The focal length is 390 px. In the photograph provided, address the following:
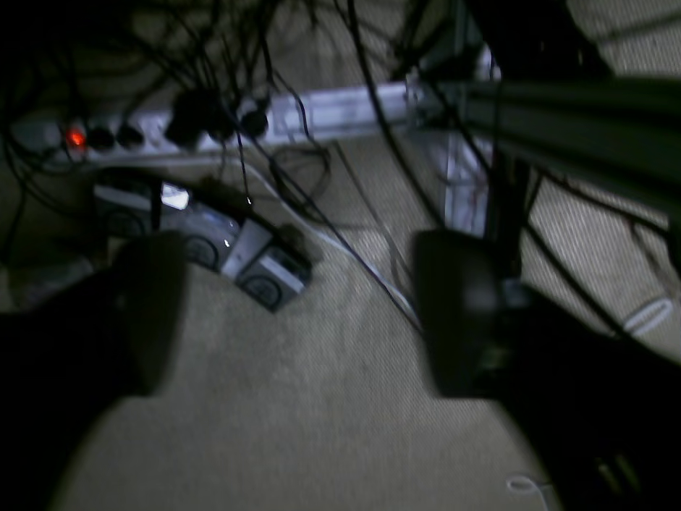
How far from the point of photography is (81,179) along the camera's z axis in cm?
56.5

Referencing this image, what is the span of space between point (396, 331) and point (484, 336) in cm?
62.0

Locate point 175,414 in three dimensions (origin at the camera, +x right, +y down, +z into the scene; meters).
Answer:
(-0.345, 0.332, 0.790)

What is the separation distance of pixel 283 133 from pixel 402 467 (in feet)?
2.265

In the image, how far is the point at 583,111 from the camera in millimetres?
267

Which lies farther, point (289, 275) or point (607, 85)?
point (289, 275)

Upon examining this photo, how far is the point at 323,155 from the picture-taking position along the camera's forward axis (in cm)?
57.7

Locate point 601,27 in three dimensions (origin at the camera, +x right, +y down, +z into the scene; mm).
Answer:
(340, -299, 545)

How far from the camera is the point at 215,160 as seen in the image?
58.0cm

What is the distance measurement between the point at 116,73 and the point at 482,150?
507 millimetres

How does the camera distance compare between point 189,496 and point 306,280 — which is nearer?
point 306,280

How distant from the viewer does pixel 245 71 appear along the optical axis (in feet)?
1.696

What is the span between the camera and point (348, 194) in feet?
1.967

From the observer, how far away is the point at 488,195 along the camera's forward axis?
1.859ft

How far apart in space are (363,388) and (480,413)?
21.9 centimetres

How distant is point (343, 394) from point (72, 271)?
1.733 ft

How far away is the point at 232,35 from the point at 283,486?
0.873 m

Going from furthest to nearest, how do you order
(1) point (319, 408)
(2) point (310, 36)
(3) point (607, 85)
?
(1) point (319, 408)
(2) point (310, 36)
(3) point (607, 85)

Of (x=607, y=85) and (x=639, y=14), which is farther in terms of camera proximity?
(x=639, y=14)

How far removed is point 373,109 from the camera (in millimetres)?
541

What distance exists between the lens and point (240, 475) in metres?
0.850

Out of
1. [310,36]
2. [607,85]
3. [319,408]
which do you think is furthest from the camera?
[319,408]

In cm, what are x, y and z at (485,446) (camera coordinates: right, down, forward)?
(27.6, 36.5, 77.5)
